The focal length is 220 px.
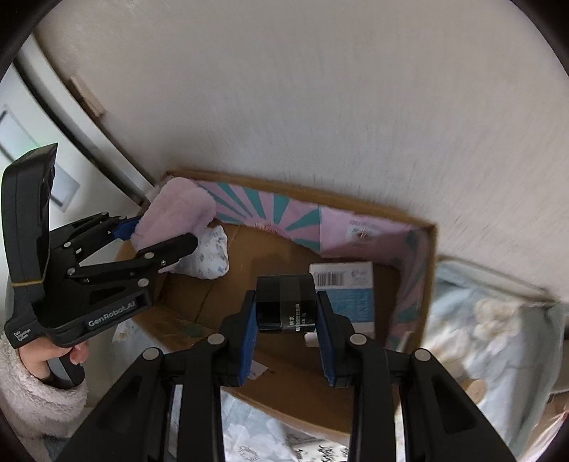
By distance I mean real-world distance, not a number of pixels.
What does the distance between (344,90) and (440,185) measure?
98mm

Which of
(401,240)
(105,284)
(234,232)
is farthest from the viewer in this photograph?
(234,232)

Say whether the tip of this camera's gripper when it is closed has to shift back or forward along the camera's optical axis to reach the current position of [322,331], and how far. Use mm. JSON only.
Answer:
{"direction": "back", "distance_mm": 32}

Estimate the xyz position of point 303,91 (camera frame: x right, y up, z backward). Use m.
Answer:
(0.009, 0.094, -0.116)

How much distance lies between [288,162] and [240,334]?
14.4 centimetres

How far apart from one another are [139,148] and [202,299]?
0.731ft

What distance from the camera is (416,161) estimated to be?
12.7 cm

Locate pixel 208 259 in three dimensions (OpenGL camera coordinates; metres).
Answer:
(-0.095, -0.024, -0.247)

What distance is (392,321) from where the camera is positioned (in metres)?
0.20

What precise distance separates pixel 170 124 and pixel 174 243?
0.12 metres

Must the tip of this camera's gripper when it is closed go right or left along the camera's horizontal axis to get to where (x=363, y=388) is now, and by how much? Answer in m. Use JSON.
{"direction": "right", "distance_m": 0.022}

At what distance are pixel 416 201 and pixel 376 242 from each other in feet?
0.20

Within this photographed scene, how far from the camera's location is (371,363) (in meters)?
0.06

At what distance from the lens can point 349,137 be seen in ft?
0.45

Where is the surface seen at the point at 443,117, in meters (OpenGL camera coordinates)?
(0.091, 0.072, -0.090)

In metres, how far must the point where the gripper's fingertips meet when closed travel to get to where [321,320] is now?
0.03

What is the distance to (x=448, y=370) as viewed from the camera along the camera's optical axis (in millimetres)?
165

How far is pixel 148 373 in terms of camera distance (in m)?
0.05

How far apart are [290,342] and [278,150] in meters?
0.20

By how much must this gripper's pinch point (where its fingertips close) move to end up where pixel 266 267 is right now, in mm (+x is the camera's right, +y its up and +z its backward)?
(-29, 2, -144)

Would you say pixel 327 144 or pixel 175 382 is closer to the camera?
pixel 175 382

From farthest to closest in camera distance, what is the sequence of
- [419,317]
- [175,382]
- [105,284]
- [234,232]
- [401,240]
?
1. [234,232]
2. [401,240]
3. [419,317]
4. [105,284]
5. [175,382]

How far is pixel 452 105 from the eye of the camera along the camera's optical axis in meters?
0.08

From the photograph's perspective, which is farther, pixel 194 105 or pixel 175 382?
pixel 194 105

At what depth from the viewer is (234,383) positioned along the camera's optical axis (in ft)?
0.22

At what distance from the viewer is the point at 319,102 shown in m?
0.12

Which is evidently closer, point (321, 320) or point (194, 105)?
point (321, 320)
